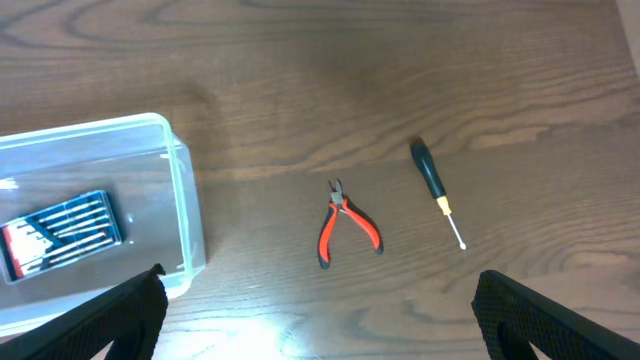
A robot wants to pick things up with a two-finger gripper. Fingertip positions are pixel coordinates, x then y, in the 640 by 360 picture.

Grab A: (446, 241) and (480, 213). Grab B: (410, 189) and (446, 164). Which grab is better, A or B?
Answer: B

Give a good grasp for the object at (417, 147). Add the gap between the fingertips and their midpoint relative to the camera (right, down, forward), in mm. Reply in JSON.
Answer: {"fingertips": [[417, 185], [443, 175]], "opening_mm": 39, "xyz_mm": [151, 3, 433]}

